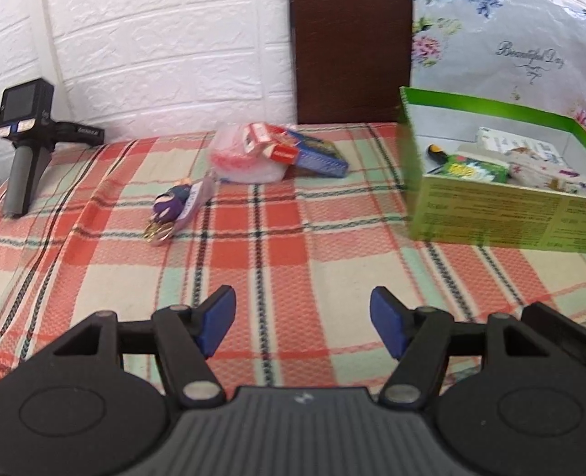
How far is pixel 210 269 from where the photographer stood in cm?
26.8

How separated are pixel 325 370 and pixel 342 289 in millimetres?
67

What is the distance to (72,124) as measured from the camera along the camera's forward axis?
376 mm

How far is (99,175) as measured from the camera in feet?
1.246

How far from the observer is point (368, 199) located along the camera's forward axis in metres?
0.324

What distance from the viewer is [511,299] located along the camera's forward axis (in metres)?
0.223

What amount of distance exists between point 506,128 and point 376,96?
0.632ft

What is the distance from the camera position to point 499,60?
1.347 feet

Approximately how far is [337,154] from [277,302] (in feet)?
0.617

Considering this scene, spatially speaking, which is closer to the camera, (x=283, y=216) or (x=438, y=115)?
(x=283, y=216)

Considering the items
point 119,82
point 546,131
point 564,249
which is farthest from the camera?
point 119,82

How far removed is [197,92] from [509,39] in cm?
49.5

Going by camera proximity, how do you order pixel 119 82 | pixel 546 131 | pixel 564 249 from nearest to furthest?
pixel 564 249 → pixel 546 131 → pixel 119 82

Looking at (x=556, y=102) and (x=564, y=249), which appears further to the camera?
(x=556, y=102)

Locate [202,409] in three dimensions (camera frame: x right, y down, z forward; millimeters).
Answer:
(-18, 34, 60)

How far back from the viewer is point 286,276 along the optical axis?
261mm

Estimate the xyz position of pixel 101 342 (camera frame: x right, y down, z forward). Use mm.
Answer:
(-51, 29, 78)

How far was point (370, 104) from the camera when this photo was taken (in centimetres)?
46.1

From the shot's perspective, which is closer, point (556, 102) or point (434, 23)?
point (434, 23)

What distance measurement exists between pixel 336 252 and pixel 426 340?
0.196 meters

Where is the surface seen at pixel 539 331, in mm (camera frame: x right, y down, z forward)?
(106, 43, 115)

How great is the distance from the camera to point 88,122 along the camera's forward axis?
17.90 inches

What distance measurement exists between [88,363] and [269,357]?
0.156 m
